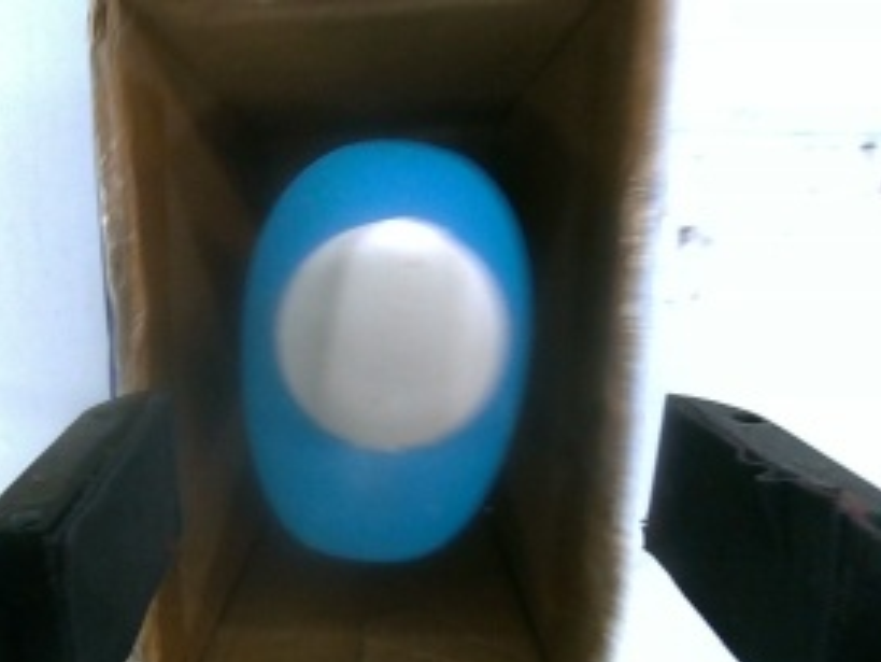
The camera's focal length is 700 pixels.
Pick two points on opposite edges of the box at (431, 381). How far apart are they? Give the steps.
Physical size ≈ 9.6 cm
Edge pixels: (121, 381), (627, 381)
Apparent size = 627 − 121 = 506 px
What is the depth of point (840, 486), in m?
0.07
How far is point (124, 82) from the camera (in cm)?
12.7
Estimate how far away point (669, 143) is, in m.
0.28
